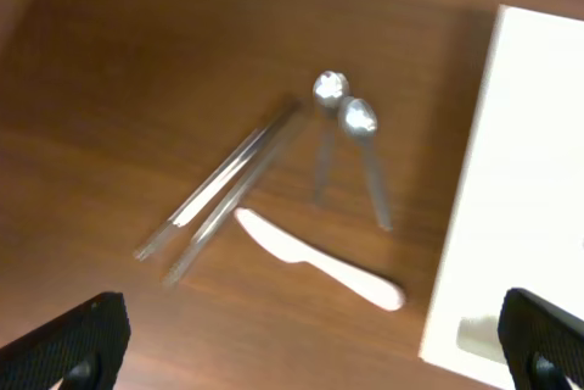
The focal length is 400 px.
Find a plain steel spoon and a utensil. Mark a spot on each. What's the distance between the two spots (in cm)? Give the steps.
Plain steel spoon: at (332, 87), depth ≈ 41.7 cm
Utensil: at (279, 243), depth ≈ 38.3 cm
Difference in the image plane ≈ 16.7 cm
Depth difference = 41.7 - 38.3 = 3.4 cm
Straight-line distance = √(difference in the image plane² + depth difference²) = √(16.7² + 3.4²) = 17.0 cm
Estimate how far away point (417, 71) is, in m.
0.431
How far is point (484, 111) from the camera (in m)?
0.357
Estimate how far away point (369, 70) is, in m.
0.437
